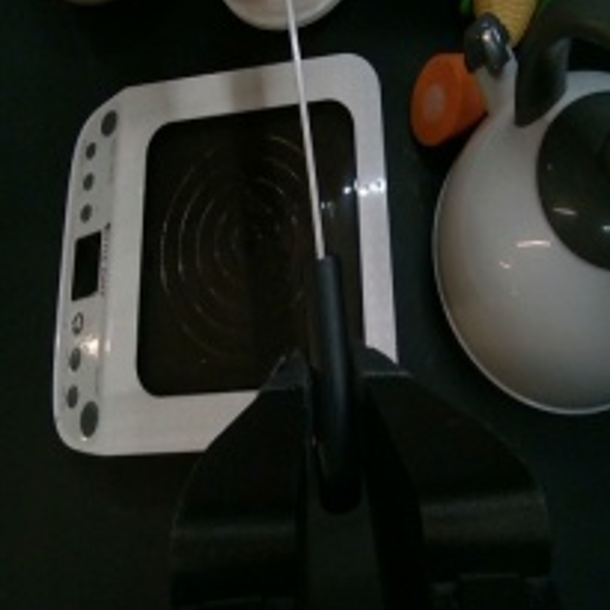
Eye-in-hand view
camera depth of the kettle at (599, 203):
169 mm
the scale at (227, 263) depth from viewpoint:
245 mm
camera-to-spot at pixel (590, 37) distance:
152 mm
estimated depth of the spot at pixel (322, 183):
240 mm
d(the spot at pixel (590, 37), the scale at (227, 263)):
170 mm
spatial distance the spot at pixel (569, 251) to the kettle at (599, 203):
16 mm
